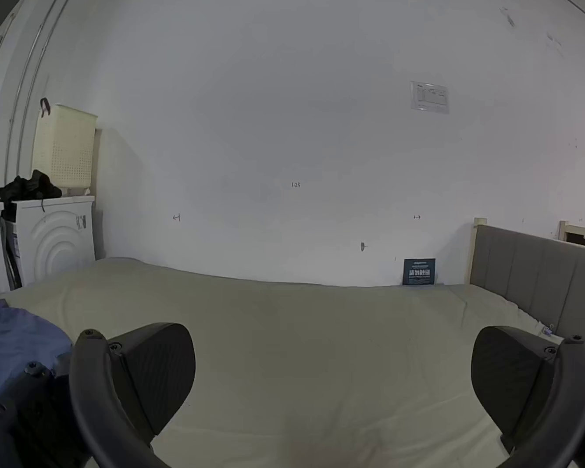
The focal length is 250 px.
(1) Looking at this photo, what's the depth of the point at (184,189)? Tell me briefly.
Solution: About 49.3 inches from the camera.
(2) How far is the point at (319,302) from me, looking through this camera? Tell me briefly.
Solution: Depth: 38.5 inches.
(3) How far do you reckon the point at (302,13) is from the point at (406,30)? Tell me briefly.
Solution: ~23.6 inches
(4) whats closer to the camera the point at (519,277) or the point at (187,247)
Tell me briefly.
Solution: The point at (519,277) is nearer the lens.
